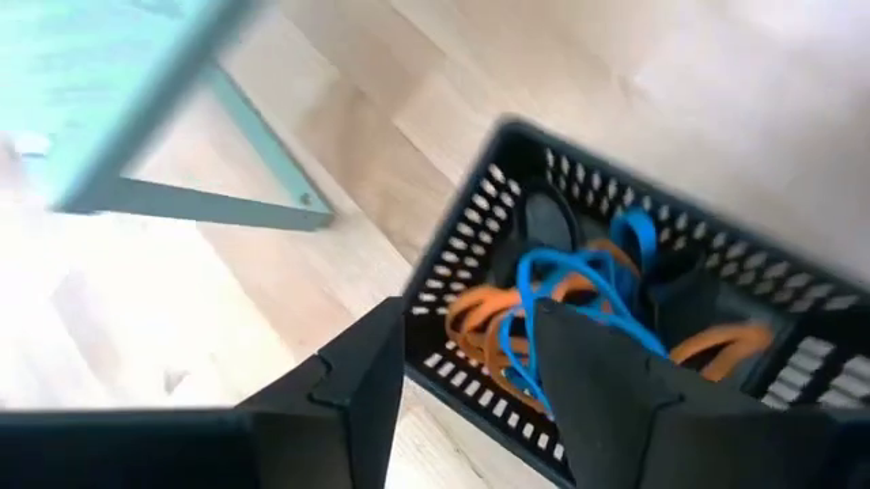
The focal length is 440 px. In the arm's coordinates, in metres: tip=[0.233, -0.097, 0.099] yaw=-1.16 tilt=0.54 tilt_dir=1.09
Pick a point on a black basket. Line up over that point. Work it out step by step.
Black basket: pixel (810, 371)
Spot straight below the gripper: (522, 298)
Error right in the image ~ 0.103 m
Error up in the image ~ -0.026 m
Image right, in the arm's axes = (cos(yaw), sin(yaw)) = (cos(-1.16), sin(-1.16)) = (0.399, -0.917)
Image up, in the arm's axes = (-sin(yaw), cos(yaw)) = (0.917, 0.399)
Move = error right * image right + error up * image up = 0.103 * (0.399, -0.917) + (-0.026) * (0.917, 0.399) = (0.017, -0.105) m
New position = tip + move = (0.233, -0.097) + (0.017, -0.105) = (0.250, -0.202) m
Length of the move = sqrt(0.017**2 + (-0.105)**2) = 0.106 m
Lined up before moving (within 0.02 m)? 0.106 >= 0.02, so no
